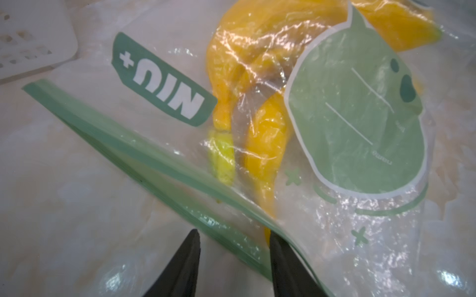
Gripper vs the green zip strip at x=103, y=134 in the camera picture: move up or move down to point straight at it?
Up.
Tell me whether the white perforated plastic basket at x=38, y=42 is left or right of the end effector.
Left.
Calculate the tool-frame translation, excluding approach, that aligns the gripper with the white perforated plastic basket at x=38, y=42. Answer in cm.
14.9 centimetres to the left, 9.6 centimetres up.
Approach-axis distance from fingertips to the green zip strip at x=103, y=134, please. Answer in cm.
About 5.6 centimetres.
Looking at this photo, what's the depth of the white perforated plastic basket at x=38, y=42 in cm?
About 12.6 centimetres.
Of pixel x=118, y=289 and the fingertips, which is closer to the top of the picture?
The fingertips.
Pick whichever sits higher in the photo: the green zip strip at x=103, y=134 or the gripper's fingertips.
The green zip strip at x=103, y=134.
